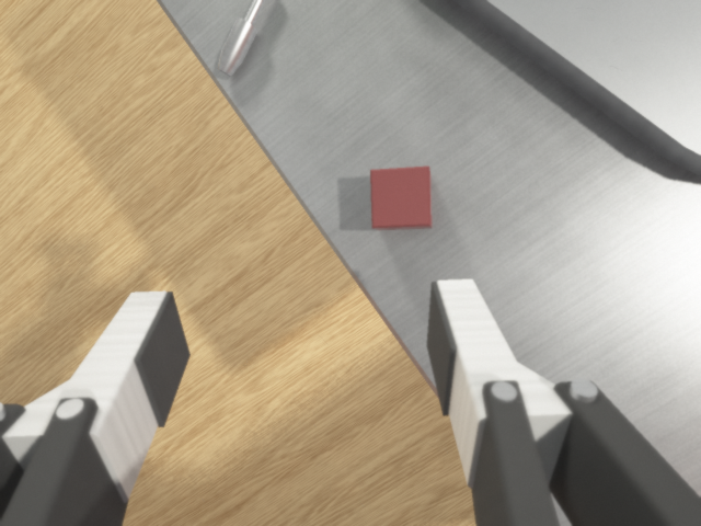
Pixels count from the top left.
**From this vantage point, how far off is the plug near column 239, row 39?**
around 17.9 centimetres

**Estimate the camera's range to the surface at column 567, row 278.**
around 16.8 centimetres

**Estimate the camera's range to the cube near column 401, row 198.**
around 15.8 centimetres

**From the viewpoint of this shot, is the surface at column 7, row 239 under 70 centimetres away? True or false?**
false

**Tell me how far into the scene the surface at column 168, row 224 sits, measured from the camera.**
around 90.6 centimetres

